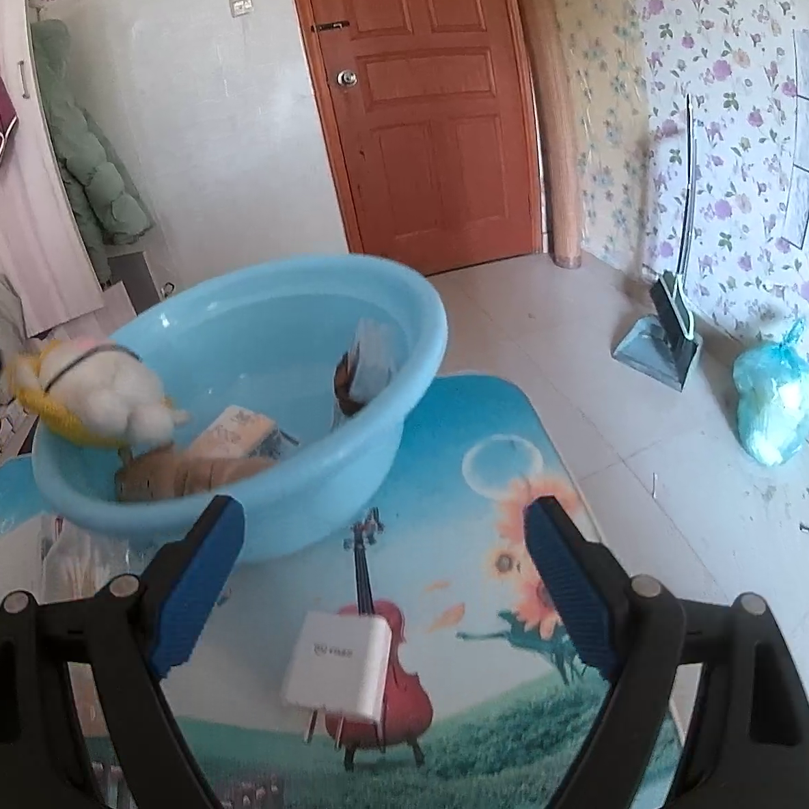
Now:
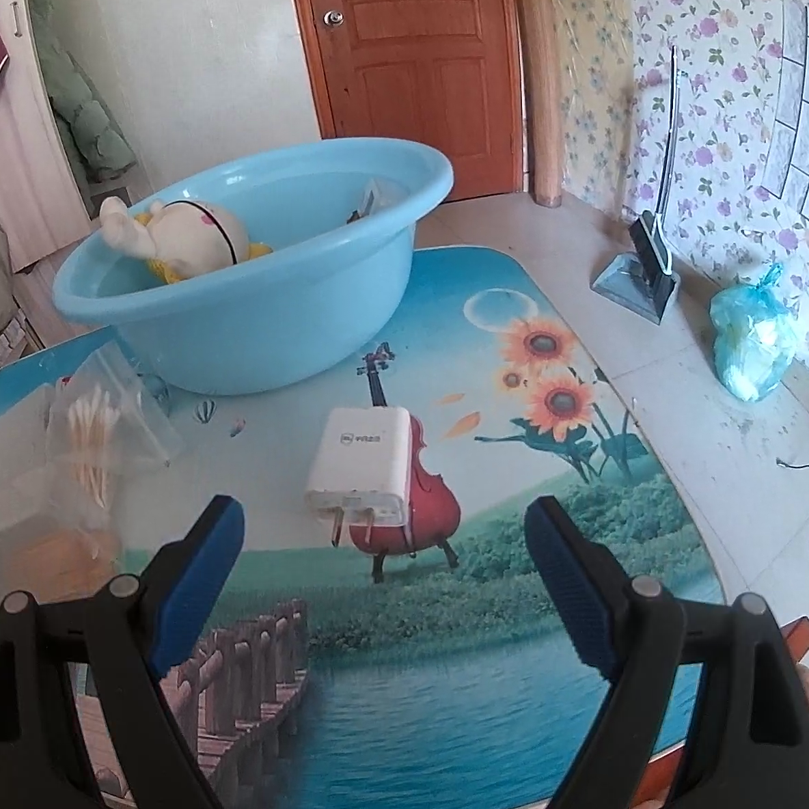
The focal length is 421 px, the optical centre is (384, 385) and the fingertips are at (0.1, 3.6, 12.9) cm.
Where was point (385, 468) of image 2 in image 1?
[354, 689]
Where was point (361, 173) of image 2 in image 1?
[353, 298]
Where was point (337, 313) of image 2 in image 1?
[322, 506]
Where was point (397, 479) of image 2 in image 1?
[365, 700]
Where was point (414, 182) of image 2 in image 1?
[407, 326]
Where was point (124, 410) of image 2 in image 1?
[113, 567]
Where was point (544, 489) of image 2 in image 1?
[521, 692]
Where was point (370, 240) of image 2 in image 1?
[353, 454]
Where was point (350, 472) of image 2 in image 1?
[321, 686]
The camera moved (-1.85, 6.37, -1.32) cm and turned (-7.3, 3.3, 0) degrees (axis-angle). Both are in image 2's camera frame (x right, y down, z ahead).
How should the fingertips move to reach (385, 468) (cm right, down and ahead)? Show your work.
Same point in image 1: (354, 689)
Lens distortion: too large to triangulate
Depth by eye ≈ 15.2 cm
Right of the camera = (x - centre x) * depth / focal length = (385 - 384) * 15.2 / 421 = 0.0 cm
Down from the camera = (y - centre y) * depth / focal length = (468 - 385) * 15.2 / 421 = 3.0 cm
Offset = (right, down, depth) - fingertips = (0.0, 3.0, 15.2) - (0.1, 3.6, 12.9) = (-0.1, -0.6, 2.3) cm
If I closed now, would that point be between the fingertips? no
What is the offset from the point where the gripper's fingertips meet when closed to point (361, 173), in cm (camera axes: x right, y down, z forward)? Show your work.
Same point in image 1: (353, 298)
Lens distortion: too large to triangulate
Depth by eye ≈ 28.4 cm
Right of the camera ≈ -1.7 cm
Down from the camera ≈ -15.8 cm
Offset = (right, down, depth) - fingertips = (-1.7, -15.8, 28.4) - (0.1, 3.6, 12.9) = (-1.8, -19.4, 15.5) cm
If I closed now, would that point be between the fingertips? no
